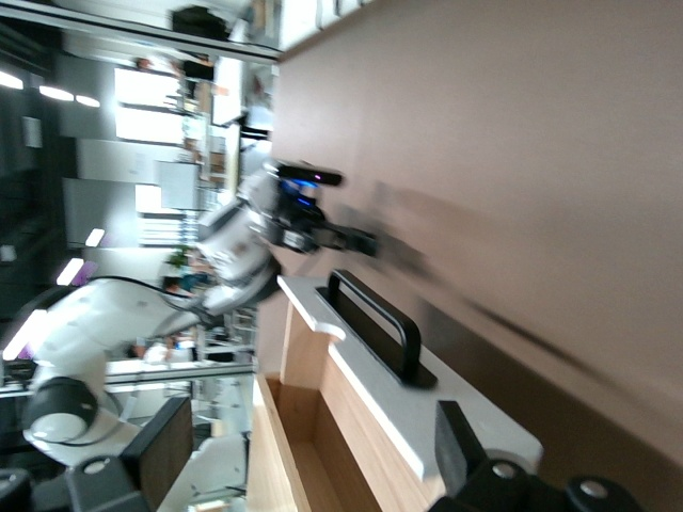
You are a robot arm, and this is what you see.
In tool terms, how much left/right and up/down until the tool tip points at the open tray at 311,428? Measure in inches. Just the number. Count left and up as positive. [1.2, -8.1]
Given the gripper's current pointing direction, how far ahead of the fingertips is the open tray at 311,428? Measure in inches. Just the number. 13.9
